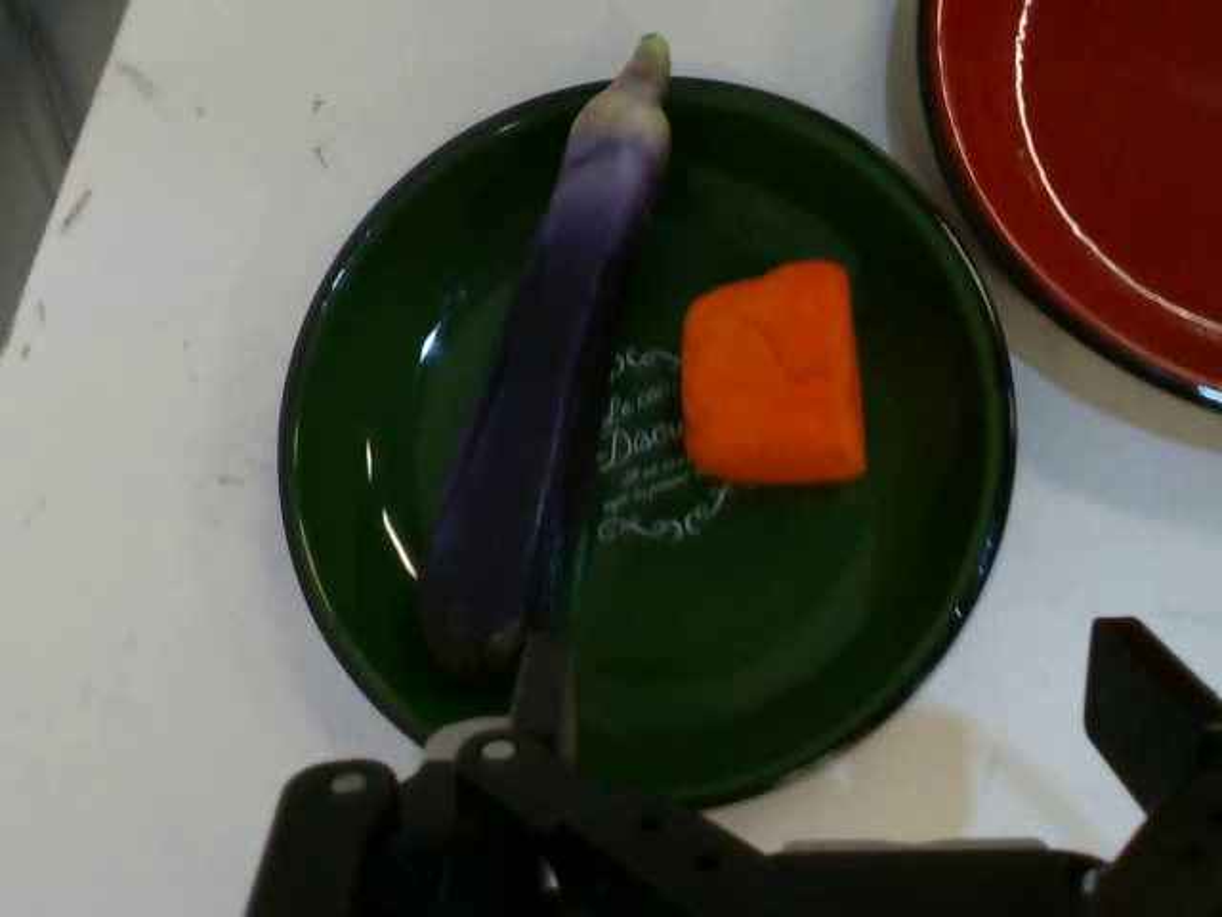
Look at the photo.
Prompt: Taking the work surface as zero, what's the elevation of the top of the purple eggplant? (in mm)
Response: Approx. 46 mm

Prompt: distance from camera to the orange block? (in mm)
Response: Approx. 317 mm

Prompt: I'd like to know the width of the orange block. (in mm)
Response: Approx. 49 mm

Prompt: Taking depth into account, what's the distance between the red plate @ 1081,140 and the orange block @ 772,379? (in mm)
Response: Approx. 135 mm

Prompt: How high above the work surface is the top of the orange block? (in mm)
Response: Approx. 60 mm

